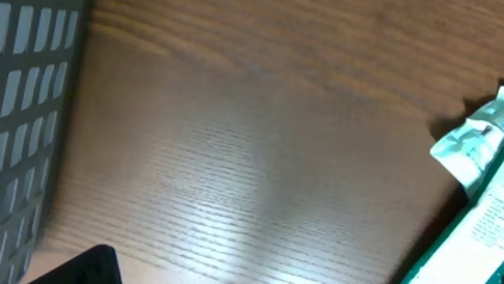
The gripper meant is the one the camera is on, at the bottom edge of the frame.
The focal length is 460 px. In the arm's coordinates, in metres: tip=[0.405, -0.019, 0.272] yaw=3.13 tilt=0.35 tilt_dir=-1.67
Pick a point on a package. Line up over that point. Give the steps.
Package: pixel (465, 150)
Going straight down, the gripper lands at: (293, 114)
Gap right in the picture ~ 0.135 m
Gap up in the picture ~ -0.024 m
Picture right, in the arm's axes = (cos(yaw), sin(yaw)) = (cos(3.13), sin(3.13)) = (-1.000, 0.012)
Picture up, in the arm's axes = (-sin(yaw), cos(yaw)) = (-0.012, -1.000)
Move = gap right * picture right + gap up * picture up = 0.135 * (-1.000, 0.012) + (-0.024) * (-0.012, -1.000) = (-0.135, 0.026) m
Goal = tip + move = (0.405, -0.019) + (-0.135, 0.026) = (0.270, 0.007) m
Length of the move = sqrt((-0.135)**2 + 0.026**2) = 0.137 m
Lined up before moving (within 0.02 m)? 0.137 >= 0.02, so no
